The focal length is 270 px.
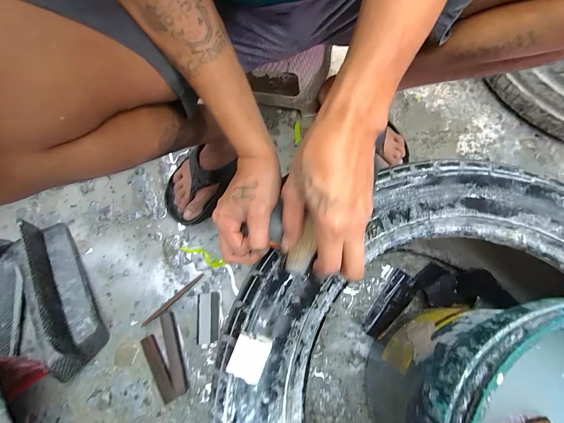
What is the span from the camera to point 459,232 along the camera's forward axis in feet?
1.133

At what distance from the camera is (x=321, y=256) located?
233mm

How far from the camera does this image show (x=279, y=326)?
0.966ft

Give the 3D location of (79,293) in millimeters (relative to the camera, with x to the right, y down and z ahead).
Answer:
(-387, 157, 513)

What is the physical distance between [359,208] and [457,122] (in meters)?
0.571

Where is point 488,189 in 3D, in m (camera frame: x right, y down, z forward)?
(0.254, -0.027, 0.331)

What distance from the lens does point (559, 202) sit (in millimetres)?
325

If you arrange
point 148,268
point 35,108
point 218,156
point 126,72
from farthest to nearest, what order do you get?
point 148,268
point 218,156
point 126,72
point 35,108

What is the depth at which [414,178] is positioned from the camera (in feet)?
1.103

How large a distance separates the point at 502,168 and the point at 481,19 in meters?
0.177

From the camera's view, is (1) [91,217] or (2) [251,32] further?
(1) [91,217]

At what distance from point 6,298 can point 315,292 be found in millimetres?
601

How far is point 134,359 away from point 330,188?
0.516 m

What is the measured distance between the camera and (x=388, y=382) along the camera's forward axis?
35.9 centimetres

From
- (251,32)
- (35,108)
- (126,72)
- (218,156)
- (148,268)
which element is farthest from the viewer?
(148,268)

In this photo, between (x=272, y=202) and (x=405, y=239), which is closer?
(x=272, y=202)

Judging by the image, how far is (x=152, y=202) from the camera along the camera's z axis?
56.8 centimetres

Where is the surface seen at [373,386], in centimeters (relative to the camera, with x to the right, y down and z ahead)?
(14.2, 27.1, 41.7)

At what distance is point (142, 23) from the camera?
24.5 centimetres

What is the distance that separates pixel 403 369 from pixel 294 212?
0.828 ft

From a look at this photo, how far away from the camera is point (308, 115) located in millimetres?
616

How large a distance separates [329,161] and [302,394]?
253 mm

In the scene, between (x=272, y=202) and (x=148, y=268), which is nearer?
(x=272, y=202)
